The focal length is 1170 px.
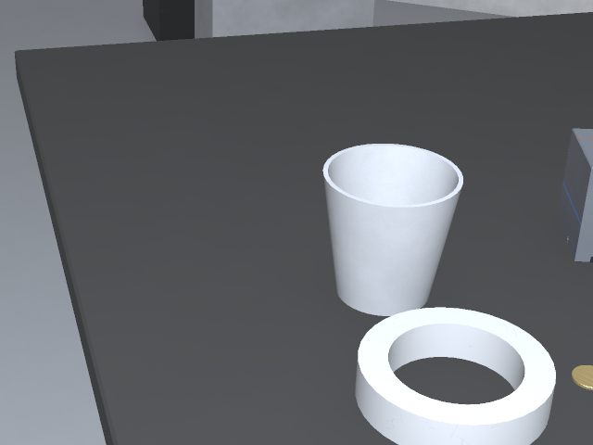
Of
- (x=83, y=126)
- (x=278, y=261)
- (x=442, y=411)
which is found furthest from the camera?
(x=83, y=126)

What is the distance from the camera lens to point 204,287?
75.4 centimetres

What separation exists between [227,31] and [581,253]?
132.5 cm

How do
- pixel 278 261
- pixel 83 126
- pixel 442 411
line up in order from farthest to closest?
pixel 83 126 > pixel 278 261 > pixel 442 411

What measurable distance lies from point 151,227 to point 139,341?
137 millimetres

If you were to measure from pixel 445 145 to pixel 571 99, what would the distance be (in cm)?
16.3

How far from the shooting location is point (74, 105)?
995 mm

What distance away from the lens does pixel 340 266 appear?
731 mm

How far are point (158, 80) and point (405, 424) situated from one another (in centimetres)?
52.3

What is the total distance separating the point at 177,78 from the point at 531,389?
530 mm

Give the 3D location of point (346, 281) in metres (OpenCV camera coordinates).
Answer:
(0.031, 0.037, 0.731)

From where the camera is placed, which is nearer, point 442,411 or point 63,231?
point 442,411

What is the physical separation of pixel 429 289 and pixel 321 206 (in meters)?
0.143

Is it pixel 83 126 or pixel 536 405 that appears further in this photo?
pixel 83 126

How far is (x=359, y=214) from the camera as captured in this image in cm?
69.2

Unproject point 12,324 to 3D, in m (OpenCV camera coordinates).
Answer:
(-0.572, 0.204, 2.364)

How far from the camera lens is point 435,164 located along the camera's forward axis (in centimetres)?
74.5

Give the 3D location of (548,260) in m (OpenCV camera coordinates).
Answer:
(0.172, 0.026, 0.801)

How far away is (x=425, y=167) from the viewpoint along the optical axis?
750 millimetres

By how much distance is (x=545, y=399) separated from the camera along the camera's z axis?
0.627 metres

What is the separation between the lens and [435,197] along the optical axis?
74.8 centimetres

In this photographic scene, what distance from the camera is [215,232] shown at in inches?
32.16

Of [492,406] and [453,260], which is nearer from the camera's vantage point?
[492,406]
